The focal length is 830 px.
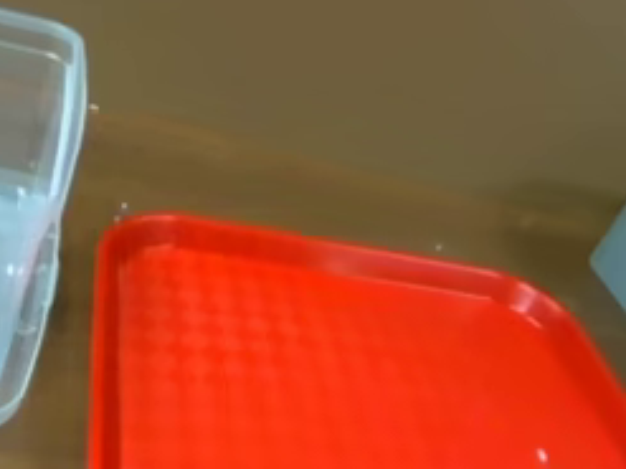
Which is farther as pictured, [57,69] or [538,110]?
[538,110]

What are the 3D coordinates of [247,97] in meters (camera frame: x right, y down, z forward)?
(-0.049, -0.102, 0.611)

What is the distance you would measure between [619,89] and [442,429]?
0.368m

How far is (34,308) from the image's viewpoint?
15.14 inches

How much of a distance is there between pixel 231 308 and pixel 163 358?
0.196 ft

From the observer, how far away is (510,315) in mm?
532

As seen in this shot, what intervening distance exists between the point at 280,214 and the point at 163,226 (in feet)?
0.338

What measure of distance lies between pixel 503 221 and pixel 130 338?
0.361 meters

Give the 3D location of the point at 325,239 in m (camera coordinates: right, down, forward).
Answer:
(0.008, 0.003, 0.542)

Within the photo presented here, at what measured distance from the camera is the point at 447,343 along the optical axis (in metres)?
0.480

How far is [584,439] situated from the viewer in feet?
1.463

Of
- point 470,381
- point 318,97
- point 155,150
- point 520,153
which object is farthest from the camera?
point 520,153

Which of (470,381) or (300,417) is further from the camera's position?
(470,381)

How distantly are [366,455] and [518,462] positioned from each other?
0.085m

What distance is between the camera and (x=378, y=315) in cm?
48.1

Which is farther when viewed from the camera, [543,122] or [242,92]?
[543,122]

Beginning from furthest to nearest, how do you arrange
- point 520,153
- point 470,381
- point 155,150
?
1. point 520,153
2. point 155,150
3. point 470,381

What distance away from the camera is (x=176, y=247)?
0.473 meters

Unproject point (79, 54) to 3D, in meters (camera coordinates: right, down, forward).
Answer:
(-0.114, -0.088, 0.398)

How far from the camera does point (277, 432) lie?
37.6cm

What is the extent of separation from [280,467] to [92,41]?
13.61 inches

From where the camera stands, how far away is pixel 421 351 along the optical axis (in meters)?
0.466

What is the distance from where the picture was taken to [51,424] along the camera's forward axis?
34.0 centimetres
